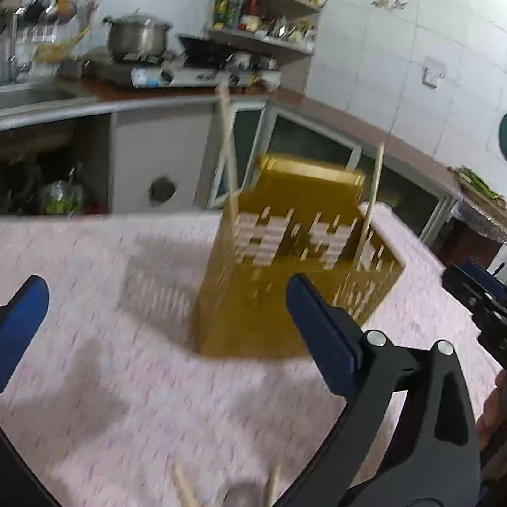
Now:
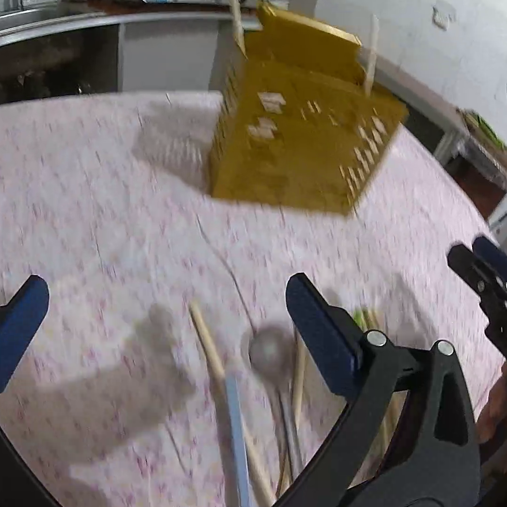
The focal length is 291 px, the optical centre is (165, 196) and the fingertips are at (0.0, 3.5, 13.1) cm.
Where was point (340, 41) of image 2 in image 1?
[340, 186]
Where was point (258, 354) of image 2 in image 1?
[232, 506]
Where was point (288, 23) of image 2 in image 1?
[283, 176]
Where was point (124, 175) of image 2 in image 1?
[108, 338]
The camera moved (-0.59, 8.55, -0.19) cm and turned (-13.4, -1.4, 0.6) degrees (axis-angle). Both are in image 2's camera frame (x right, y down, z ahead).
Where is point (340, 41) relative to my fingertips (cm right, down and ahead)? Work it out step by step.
Same point in image 1: (340, 186)
Lens distortion: too large to triangulate
Estimated depth ≈ 20.6 cm
Right of the camera ≈ 16.4 cm
Down from the camera ≈ -14.5 cm
From the fingertips = (right, down, depth) - fingertips = (16.4, -14.5, 20.6) - (0.0, 3.5, 13.1) = (16.4, -18.0, 7.5) cm
Between the fingers? no
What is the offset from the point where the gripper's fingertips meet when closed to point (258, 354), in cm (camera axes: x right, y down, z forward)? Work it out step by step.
Same point in image 1: (232, 506)
Lens distortion: too large to triangulate
Estimated depth ≈ 15.6 cm
Right of the camera ≈ 5.8 cm
Down from the camera ≈ 9.9 cm
From the fingertips = (right, down, depth) - fingertips = (5.8, 9.9, 15.6) - (0.0, 3.5, 13.1) = (5.8, 6.4, 2.5) cm
Between the fingers? no
